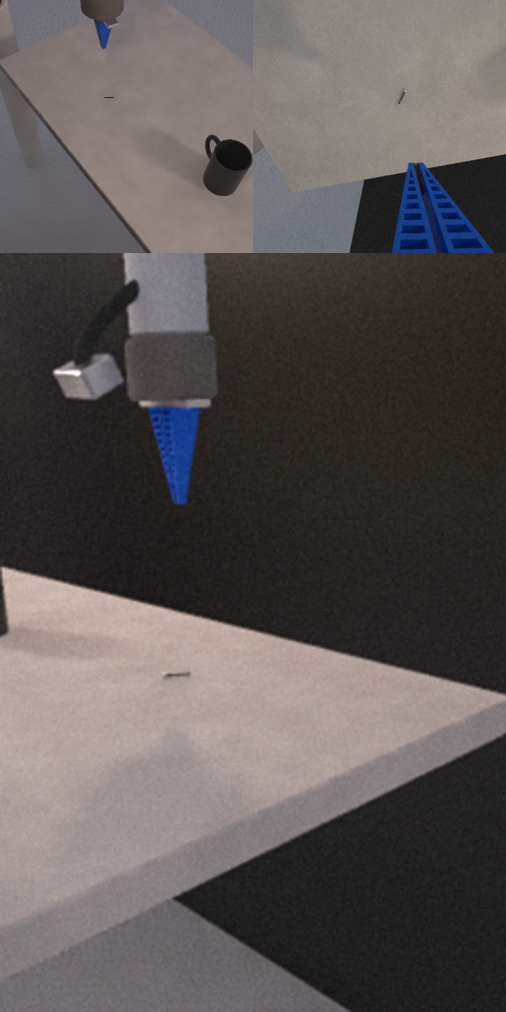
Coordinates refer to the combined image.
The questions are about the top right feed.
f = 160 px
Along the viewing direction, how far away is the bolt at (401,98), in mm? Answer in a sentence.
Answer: The distance from the camera to the bolt at (401,98) is 253 mm.
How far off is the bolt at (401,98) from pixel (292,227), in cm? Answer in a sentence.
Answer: Going straight from pixel (292,227) to the bolt at (401,98) covers 189.1 cm.
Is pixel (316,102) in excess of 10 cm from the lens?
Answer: Yes.
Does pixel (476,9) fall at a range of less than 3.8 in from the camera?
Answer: No.
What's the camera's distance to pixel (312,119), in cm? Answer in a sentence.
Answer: Pixel (312,119) has a depth from the camera of 28.0 cm.
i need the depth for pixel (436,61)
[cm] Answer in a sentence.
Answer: From the viewpoint of this photo, pixel (436,61) is 23.2 cm away.
